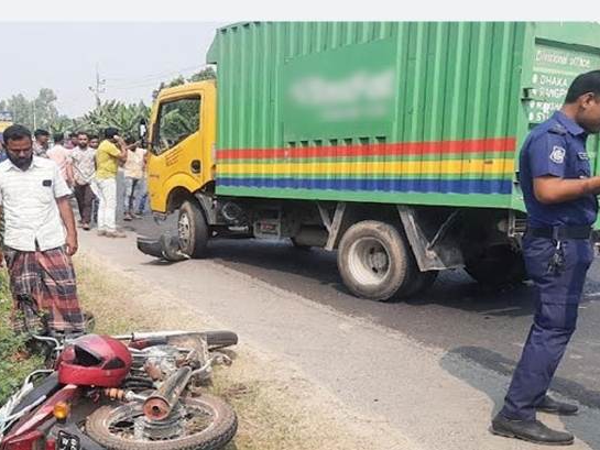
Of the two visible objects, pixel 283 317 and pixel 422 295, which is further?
pixel 422 295

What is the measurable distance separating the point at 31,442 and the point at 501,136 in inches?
155

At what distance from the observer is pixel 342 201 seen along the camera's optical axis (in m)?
6.71

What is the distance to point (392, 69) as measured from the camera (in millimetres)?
5973

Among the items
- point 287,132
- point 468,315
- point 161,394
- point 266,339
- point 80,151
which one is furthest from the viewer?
point 80,151

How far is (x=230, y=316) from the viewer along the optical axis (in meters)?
5.64

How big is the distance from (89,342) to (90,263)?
191 inches

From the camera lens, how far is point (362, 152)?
21.0 feet

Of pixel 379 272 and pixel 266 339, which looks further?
pixel 379 272

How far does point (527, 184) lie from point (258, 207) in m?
5.31

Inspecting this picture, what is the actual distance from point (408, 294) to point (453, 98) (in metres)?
1.89

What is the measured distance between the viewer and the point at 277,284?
24.3 feet

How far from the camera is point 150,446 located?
2.68 meters

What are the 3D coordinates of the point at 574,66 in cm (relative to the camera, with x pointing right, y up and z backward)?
(215, 124, -535)

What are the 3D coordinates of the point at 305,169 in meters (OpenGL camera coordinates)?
(0.06, 0.57, -7.06)

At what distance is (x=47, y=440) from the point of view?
8.76 ft

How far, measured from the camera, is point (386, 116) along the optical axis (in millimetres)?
6087

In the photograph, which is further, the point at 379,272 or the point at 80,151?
the point at 80,151

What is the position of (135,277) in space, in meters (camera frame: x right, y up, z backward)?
(-1.67, -0.54, -7.00)

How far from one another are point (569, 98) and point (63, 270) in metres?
3.26

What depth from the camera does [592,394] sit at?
13.2ft

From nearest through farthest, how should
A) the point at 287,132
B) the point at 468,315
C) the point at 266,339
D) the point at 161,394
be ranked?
the point at 161,394, the point at 266,339, the point at 468,315, the point at 287,132

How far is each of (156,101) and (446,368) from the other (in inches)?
255
